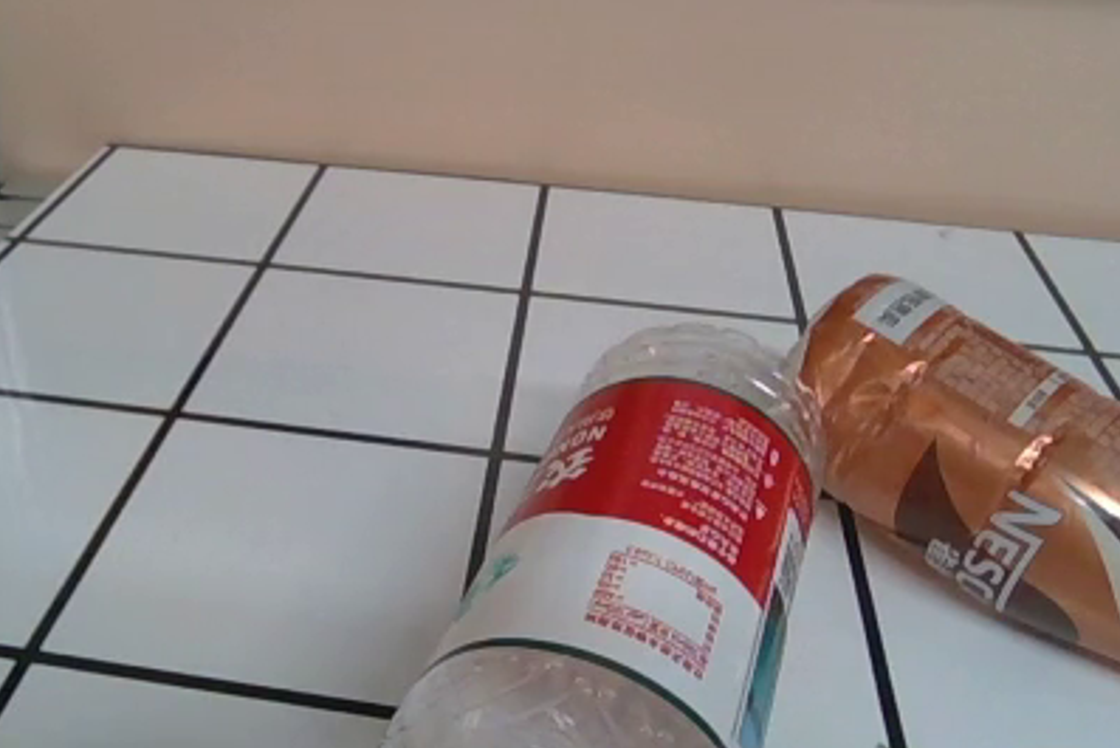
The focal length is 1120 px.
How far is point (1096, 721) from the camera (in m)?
0.252
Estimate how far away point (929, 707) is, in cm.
25.5
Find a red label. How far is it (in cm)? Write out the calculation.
Location: (667, 453)
Opposite edges: (555, 438), (811, 520)
Size in the image = sqrt((811 - 555)**2 + (520 - 438)**2) = 269 px
Physical size ~ 5.7 cm
Depth = focal length * physical size / size in the image = 1120 * 5.7 / 269 = 23.7 cm
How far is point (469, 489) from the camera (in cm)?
31.7
